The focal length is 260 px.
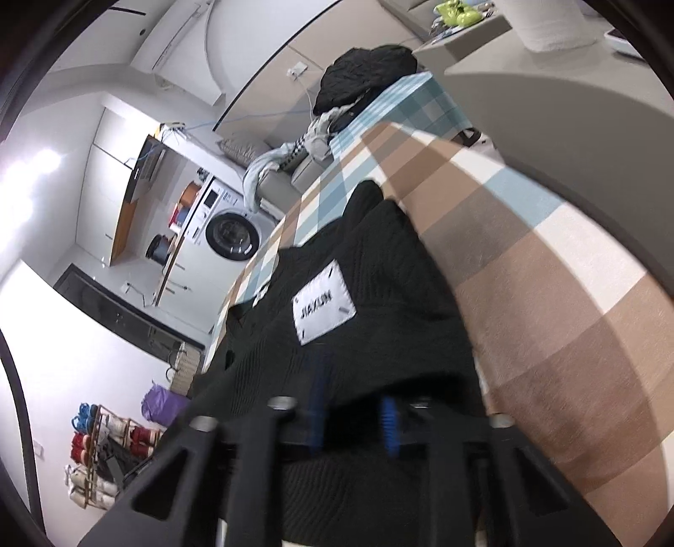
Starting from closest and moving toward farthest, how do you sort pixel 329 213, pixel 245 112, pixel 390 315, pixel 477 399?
pixel 477 399
pixel 390 315
pixel 329 213
pixel 245 112

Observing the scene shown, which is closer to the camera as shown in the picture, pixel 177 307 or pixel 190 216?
pixel 190 216

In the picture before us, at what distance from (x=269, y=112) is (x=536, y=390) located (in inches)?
109.04

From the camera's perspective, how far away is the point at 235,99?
1857mm

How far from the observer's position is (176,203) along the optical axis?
2481 mm

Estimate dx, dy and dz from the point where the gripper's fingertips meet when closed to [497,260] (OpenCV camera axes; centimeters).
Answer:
(9.1, -5.5, 0.6)

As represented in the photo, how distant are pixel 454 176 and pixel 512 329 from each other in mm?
151

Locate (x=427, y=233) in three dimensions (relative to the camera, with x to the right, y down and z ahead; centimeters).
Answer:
(6.5, -4.6, 19.3)

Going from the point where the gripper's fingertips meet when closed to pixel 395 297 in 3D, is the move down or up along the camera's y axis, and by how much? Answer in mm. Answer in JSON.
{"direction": "up", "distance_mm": 33}

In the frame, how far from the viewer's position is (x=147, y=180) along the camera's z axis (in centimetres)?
214.8

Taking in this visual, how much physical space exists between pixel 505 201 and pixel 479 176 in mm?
42

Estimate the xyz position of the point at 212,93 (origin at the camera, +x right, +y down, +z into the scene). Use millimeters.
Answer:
(-1332, -1987, 1731)

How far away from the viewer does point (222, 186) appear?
1.962 metres

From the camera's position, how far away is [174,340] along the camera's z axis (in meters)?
2.899

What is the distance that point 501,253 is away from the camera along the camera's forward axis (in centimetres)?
13.5

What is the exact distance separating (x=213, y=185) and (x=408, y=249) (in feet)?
7.652

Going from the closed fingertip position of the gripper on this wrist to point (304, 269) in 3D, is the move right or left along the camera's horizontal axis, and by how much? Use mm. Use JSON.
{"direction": "left", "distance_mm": 53}

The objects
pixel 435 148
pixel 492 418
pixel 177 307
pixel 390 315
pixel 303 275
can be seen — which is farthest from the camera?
pixel 177 307

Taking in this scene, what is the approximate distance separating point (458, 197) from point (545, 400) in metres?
0.161

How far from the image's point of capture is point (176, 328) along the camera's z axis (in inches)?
113.52

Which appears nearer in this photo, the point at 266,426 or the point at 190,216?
the point at 266,426

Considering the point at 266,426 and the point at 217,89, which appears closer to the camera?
the point at 266,426

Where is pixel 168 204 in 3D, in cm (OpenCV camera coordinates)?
(-218.2, -107.2, 246.8)

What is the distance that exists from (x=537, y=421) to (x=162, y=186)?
3.463 m

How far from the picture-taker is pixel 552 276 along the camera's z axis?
0.339ft

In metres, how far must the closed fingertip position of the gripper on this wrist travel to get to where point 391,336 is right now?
0.027

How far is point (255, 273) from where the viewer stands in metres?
0.580
